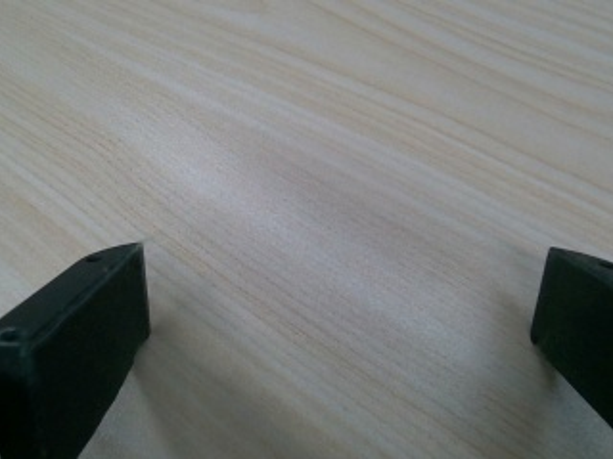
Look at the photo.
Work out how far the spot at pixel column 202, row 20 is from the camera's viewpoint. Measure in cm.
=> ~15.1 centimetres
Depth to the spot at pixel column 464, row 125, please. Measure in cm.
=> ~13.0 centimetres
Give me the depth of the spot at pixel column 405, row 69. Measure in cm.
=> ~14.0 centimetres
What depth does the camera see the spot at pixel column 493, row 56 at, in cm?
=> ~14.4 centimetres
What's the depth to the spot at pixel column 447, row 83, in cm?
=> ~13.8 centimetres
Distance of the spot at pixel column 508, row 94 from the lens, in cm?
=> ~13.6 centimetres
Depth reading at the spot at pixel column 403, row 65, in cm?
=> ~14.1 centimetres
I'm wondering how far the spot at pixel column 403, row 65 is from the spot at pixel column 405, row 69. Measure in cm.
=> ~0.2 centimetres
